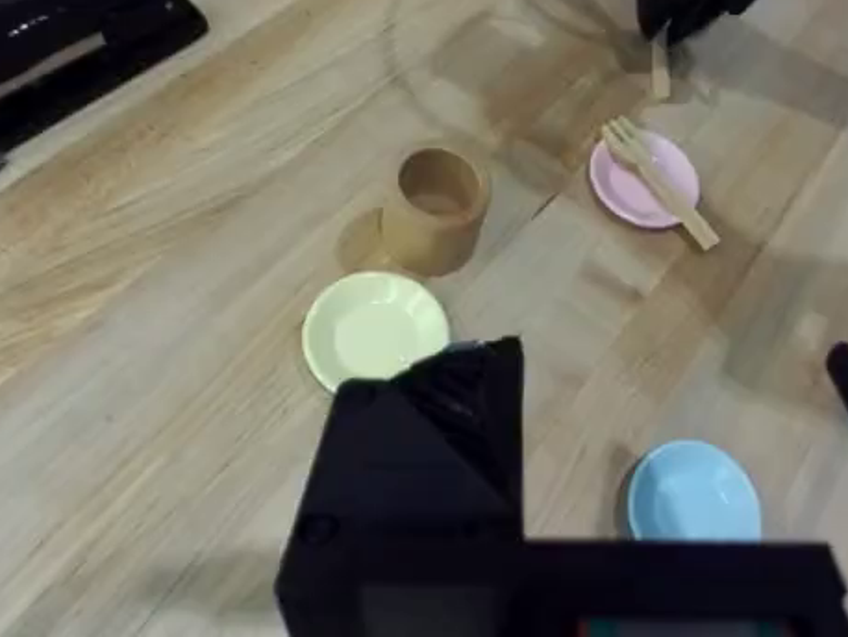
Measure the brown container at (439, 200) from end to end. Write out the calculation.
True size ≈ 7.2 cm
Edges: (412, 269), (457, 153)
Apparent size = √((457 - 412)² + (269 - 153)²) = 124 px
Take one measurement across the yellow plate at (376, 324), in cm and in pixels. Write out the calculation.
True size ≈ 7.8 cm
Edges: (305, 358), (433, 294)
Apparent size = √((433 - 305)² + (358 - 294)²) = 143 px
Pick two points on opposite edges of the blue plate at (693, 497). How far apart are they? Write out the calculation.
True size ≈ 7.5 cm
Edges: (628, 490), (754, 490)
Apparent size = 754 - 628 = 126 px
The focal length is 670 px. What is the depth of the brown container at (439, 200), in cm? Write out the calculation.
Depth = focal length × true size / apparent size = 670 × 7.2 / 124 = 38.9 cm
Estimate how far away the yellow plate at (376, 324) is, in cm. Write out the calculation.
Depth = focal length × true size / apparent size = 670 × 7.8 / 143 = 36.5 cm
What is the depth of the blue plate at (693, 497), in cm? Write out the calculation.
Depth = focal length × true size / apparent size = 670 × 7.5 / 126 = 39.9 cm
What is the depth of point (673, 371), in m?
0.420
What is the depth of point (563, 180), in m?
0.460
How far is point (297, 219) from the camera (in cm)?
40.5
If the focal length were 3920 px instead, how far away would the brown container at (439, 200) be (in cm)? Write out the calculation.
Depth = focal length × true size / apparent size = 3920 × 7.2 / 124 = 227.6 cm
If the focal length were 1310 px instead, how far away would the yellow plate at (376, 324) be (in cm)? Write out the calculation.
Depth = focal length × true size / apparent size = 1310 × 7.8 / 143 = 71.5 cm
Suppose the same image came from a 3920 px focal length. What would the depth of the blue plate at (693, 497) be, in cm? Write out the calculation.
Depth = focal length × true size / apparent size = 3920 × 7.5 / 126 = 233.3 cm
